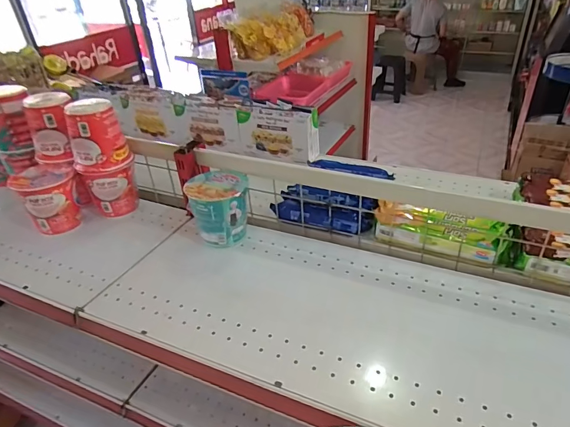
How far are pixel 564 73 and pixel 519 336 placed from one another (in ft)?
6.474

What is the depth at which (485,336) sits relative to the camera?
19.95 inches

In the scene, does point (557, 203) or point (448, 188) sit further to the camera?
point (448, 188)

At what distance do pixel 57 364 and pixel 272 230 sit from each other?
546 mm

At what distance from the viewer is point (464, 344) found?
499 millimetres

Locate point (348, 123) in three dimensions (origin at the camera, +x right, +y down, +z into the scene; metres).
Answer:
(0.427, -0.606, 2.638)

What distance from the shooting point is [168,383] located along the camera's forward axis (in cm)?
75.9

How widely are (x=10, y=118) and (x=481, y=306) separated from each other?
908 mm

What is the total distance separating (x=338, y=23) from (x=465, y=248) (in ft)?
6.951

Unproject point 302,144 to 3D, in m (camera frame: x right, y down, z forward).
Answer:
(0.043, -0.160, 0.924)

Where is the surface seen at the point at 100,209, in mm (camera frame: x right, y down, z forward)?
(-362, -8, 806)

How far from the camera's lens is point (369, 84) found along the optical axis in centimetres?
251.7

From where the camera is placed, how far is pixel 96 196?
0.774 metres

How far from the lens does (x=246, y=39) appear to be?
182.9 cm

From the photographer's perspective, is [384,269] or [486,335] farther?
[384,269]

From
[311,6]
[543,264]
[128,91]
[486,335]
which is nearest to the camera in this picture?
[486,335]

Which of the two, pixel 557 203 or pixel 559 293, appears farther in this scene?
pixel 557 203

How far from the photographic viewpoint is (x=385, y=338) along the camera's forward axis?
1.703 feet

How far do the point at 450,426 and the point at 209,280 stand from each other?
1.286 feet

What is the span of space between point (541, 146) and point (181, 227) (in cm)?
172.5

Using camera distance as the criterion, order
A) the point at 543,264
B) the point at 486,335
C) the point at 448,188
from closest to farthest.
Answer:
the point at 486,335 < the point at 543,264 < the point at 448,188

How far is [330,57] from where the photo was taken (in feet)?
7.819

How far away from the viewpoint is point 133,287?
0.636 meters
